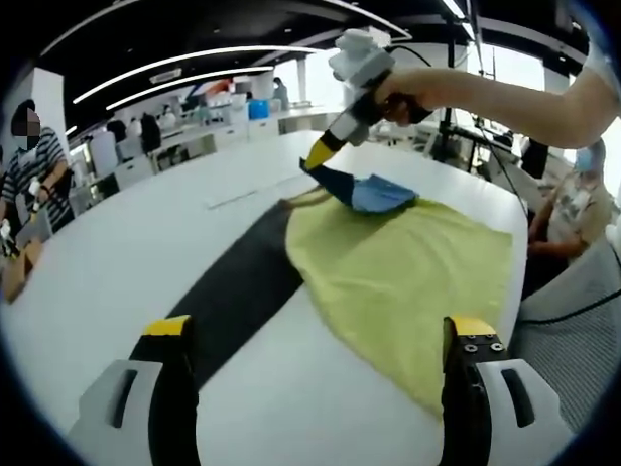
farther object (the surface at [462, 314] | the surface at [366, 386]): surface at [462, 314]
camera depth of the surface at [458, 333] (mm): 79
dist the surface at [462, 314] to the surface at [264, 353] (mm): 235
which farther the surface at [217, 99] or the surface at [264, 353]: surface at [217, 99]
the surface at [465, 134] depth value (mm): 609
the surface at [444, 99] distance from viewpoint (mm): 185
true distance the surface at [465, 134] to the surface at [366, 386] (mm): 887
